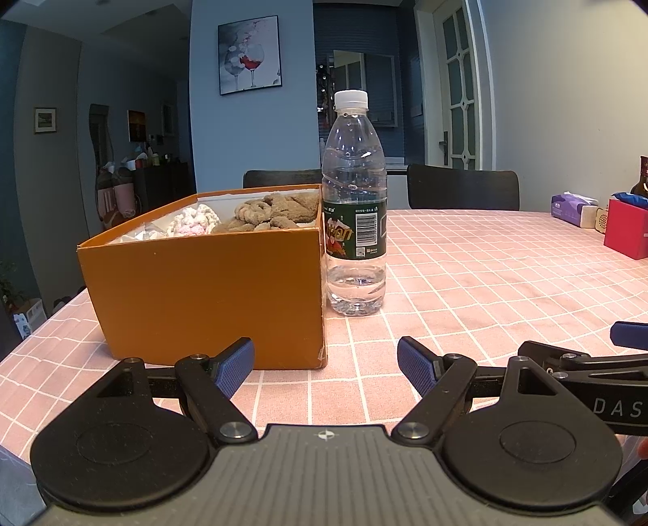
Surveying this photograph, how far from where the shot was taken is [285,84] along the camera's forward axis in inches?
61.56

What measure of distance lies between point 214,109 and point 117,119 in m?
1.346

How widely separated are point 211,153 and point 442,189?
58.60 inches

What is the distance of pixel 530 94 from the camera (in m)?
0.755

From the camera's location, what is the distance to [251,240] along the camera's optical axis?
17.1 cm

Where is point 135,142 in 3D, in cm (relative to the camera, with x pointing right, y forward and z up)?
(-192.1, 236.6, 128.3)

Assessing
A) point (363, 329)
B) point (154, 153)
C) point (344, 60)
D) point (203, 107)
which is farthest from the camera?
point (154, 153)

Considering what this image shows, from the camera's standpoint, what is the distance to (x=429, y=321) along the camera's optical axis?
27.1 centimetres

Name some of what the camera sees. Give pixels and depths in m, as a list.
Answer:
- box (210,300): 0.187 m

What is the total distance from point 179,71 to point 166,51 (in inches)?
23.79

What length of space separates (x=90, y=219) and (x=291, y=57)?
6.318ft

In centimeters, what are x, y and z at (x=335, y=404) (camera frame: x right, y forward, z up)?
(0.4, 18.2, -8.6)

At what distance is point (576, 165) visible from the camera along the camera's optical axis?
0.634m

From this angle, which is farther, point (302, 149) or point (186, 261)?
point (302, 149)

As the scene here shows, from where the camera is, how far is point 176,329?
0.649ft

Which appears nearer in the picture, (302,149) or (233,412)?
(233,412)

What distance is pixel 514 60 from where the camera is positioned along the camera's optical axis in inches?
30.35

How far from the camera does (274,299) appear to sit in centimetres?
18.6
